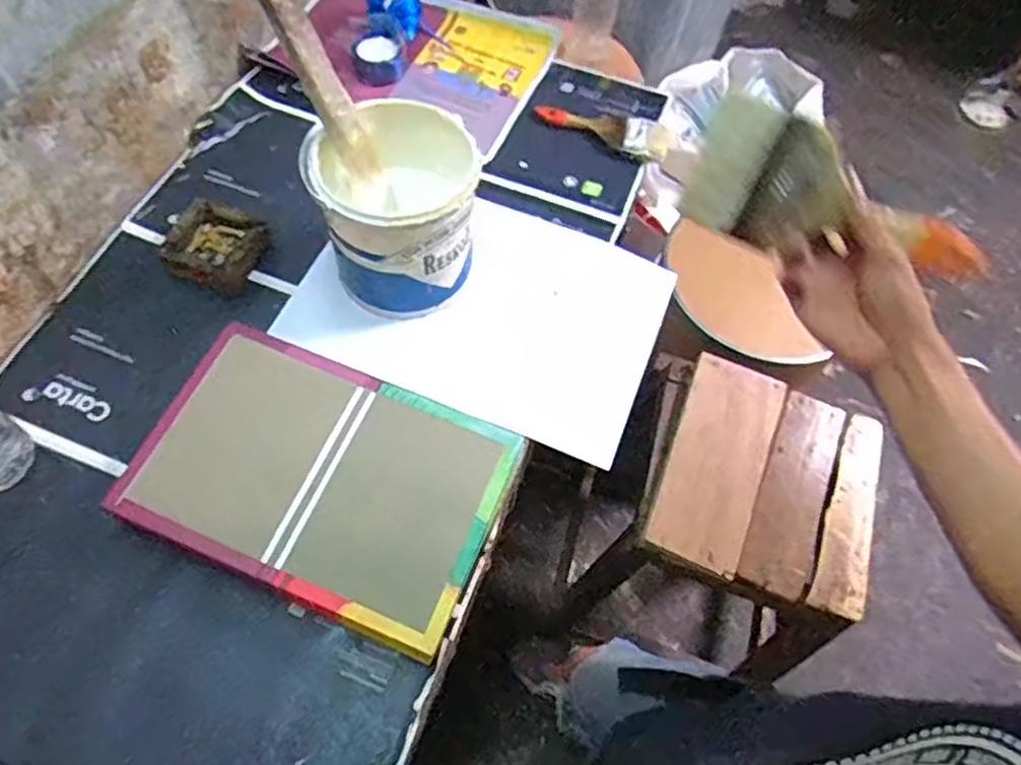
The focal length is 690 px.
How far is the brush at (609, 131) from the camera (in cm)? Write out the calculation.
Edges: (535, 107), (667, 152)
Actual span across the view ≈ 21.2 cm
Apparent span = √((667 - 535)² + (152 - 107)²) = 139 px
Depth = focal length · actual span / apparent span = 690 · 21.2 / 139 = 105.2 cm
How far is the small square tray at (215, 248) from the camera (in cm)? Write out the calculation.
Edges: (171, 226), (257, 265)
Actual span across the view ≈ 12.1 cm
Apparent span = √((257 - 171)² + (265 - 226)²) = 94 px
Depth = focal length · actual span / apparent span = 690 · 12.1 / 94 = 88.8 cm
